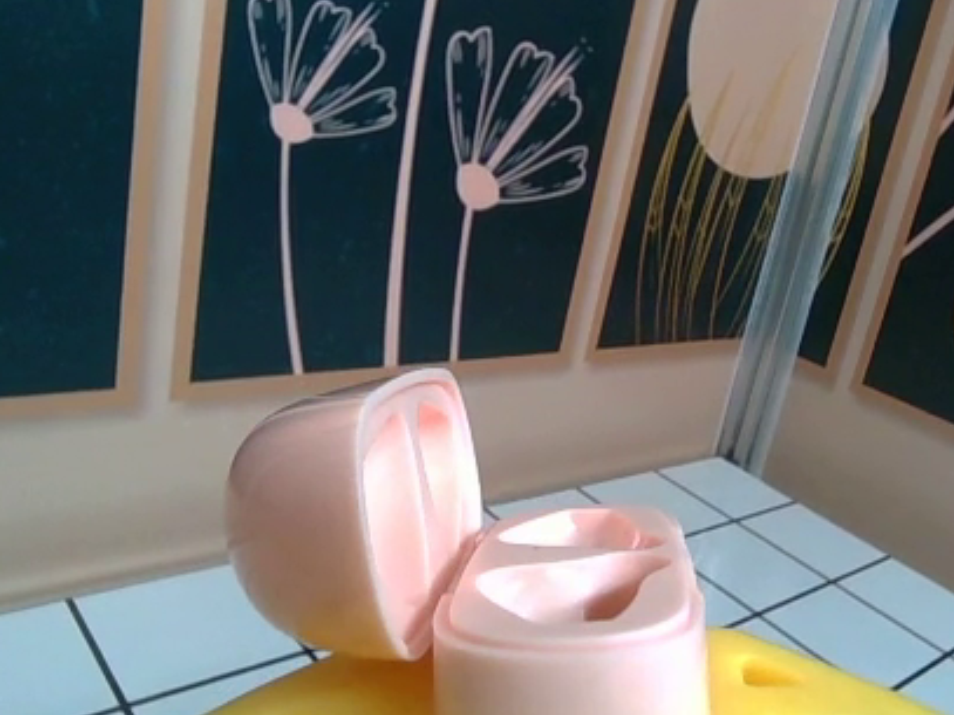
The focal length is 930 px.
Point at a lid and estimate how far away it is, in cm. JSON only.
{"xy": [352, 493], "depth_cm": 7.1}
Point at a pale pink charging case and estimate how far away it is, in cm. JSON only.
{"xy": [612, 711], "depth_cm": 6.2}
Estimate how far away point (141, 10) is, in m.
0.478
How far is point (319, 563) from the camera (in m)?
0.072
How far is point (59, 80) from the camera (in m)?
0.464
